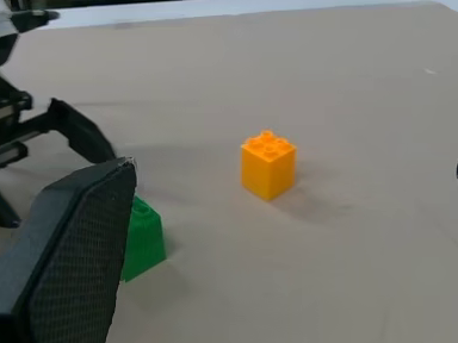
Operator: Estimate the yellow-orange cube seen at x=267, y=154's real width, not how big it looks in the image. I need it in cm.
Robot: Approximately 3.9 cm.
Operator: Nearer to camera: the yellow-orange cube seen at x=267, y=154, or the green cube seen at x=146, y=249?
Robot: The green cube.
